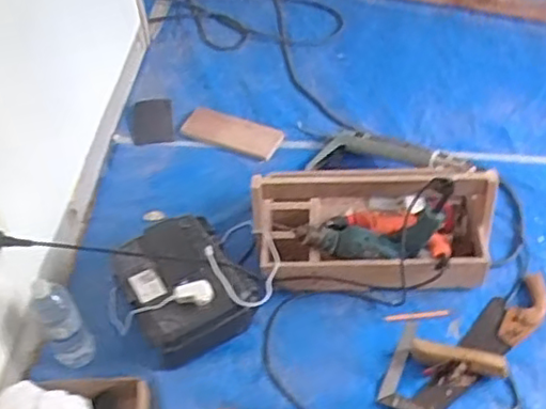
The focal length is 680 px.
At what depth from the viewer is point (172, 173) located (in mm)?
1734

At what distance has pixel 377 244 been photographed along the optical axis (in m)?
1.40

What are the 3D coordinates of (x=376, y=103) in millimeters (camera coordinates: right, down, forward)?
(269, -264, 1777)

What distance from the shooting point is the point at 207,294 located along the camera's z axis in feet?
4.28

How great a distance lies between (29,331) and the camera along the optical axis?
140.5 cm

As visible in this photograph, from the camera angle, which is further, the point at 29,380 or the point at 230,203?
the point at 230,203

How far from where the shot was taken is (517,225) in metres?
1.53

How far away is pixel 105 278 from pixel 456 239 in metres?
0.76

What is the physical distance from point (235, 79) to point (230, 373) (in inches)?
34.73

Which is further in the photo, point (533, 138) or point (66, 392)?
point (533, 138)

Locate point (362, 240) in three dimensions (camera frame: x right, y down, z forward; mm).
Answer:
(184, 75, 1406)

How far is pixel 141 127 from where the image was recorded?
71.18 inches

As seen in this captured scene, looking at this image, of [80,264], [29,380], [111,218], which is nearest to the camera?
[29,380]

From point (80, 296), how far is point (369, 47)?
3.500 feet

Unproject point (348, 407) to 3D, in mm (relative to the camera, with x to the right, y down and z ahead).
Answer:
(144, 385, 1297)

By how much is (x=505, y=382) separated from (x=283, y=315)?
453 mm

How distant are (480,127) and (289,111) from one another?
498mm

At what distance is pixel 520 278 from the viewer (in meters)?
1.46

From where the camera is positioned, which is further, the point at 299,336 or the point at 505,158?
the point at 505,158

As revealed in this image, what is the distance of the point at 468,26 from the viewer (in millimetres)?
2006

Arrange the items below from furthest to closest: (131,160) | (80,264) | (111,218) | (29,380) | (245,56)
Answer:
(245,56)
(131,160)
(111,218)
(80,264)
(29,380)

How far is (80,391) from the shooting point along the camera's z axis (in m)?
1.30

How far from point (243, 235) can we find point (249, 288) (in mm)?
228
